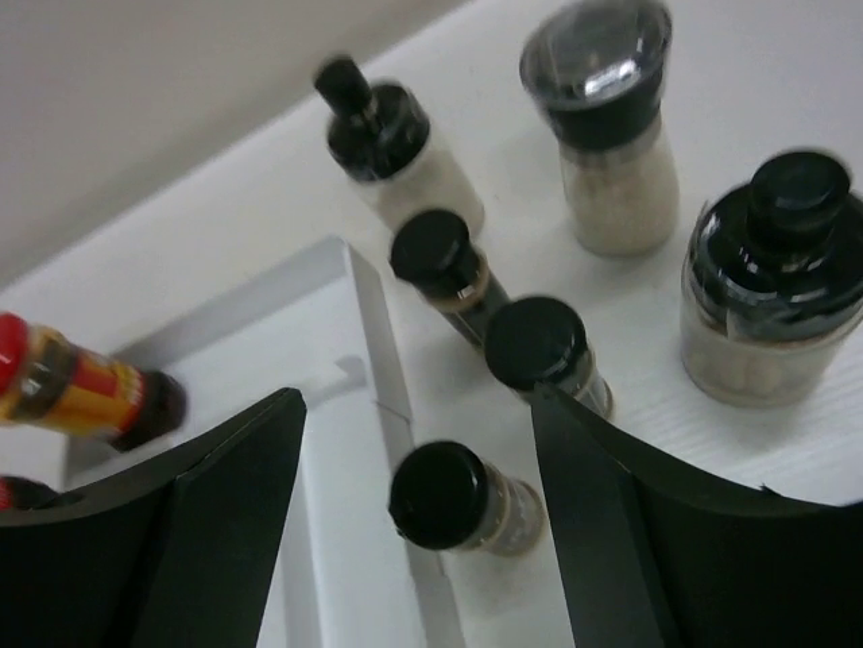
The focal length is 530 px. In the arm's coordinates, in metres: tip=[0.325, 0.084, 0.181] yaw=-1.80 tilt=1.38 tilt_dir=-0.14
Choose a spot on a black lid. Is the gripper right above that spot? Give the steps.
Black lid: at (438, 492)
Spot straight below the gripper: (557, 494)
Offset right in the image ≈ -0.020 m
Offset up in the image ≈ -0.014 m
Image right, in the arm's axes = (cos(yaw), sin(yaw)) = (cos(-1.80), sin(-1.80)) = (-0.227, -0.974)
Image up, in the arm's axes = (-sin(yaw), cos(yaw)) = (0.974, -0.227)
Move = offset right * image right + offset up * image up = -0.020 * (-0.227, -0.974) + (-0.014) * (0.974, -0.227) = (-0.009, 0.023) m
Target = tip + move = (0.325, 0.084) + (-0.009, 0.023) = (0.316, 0.107) m
Distance to move = sqrt((-0.009)^2 + 0.023^2) = 0.025 m
Lined up (within 0.02 m)? 0.025 >= 0.02, so no
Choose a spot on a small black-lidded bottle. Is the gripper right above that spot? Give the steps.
Small black-lidded bottle: at (436, 257)
Spot straight below the gripper: (557, 494)
Offset right in the image ≈ -0.020 m
Offset up in the image ≈ 0.090 m
Image right, in the arm's axes = (cos(yaw), sin(yaw)) = (cos(-1.80), sin(-1.80)) = (-0.227, -0.974)
Image up, in the arm's axes = (-sin(yaw), cos(yaw)) = (0.974, -0.227)
Move = offset right * image right + offset up * image up = -0.020 * (-0.227, -0.974) + 0.090 * (0.974, -0.227) = (0.092, -0.001) m
Target = tip + move = (0.325, 0.084) + (0.092, -0.001) = (0.417, 0.083) m
Distance to move = sqrt(0.092^2 + (-0.001)^2) = 0.092 m
Lined up (within 0.02 m)? 0.092 >= 0.02, so no
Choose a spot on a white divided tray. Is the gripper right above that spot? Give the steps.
White divided tray: at (304, 327)
Spot straight below the gripper: (557, 494)
Offset right in the image ≈ -0.175 m
Offset up in the image ≈ 0.136 m
Image right, in the arm's axes = (cos(yaw), sin(yaw)) = (cos(-1.80), sin(-1.80)) = (-0.227, -0.974)
Image up, in the arm's axes = (-sin(yaw), cos(yaw)) = (0.974, -0.227)
Move = offset right * image right + offset up * image up = -0.175 * (-0.227, -0.974) + 0.136 * (0.974, -0.227) = (0.172, 0.140) m
Target = tip + move = (0.325, 0.084) + (0.172, 0.140) = (0.497, 0.224) m
Distance to move = sqrt(0.172^2 + 0.140^2) = 0.222 m
Lined up (within 0.02 m)? 0.222 >= 0.02, so no
